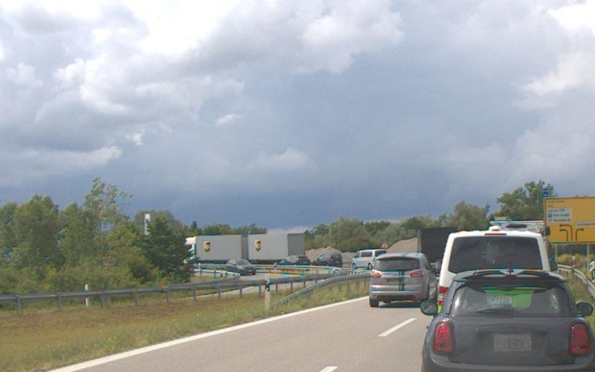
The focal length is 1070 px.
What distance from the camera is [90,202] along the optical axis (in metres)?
80.1

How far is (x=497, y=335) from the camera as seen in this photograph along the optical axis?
9832 mm

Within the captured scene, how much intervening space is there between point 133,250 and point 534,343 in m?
71.6

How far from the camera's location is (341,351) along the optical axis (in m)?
17.8

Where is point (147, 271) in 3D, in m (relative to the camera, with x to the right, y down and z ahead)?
(-10.34, 5.67, 74.97)

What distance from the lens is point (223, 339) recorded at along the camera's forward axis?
2048 cm

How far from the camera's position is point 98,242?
265ft

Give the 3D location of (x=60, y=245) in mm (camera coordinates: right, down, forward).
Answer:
(-17121, 4160, 79540)

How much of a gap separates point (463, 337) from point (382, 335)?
1140 cm

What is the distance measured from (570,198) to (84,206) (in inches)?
1406

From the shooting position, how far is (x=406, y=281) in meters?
31.9

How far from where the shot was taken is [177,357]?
16.9 meters

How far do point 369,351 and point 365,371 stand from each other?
10.2 ft

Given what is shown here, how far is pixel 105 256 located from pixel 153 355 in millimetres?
64751

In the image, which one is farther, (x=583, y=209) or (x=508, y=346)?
(x=583, y=209)

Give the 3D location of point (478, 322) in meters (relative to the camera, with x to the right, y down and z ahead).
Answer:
(1.68, 1.21, 9.84)

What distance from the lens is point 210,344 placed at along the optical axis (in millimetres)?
19649

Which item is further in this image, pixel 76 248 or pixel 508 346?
pixel 76 248

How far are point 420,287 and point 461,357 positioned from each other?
22382 mm

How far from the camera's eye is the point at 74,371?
15078 mm
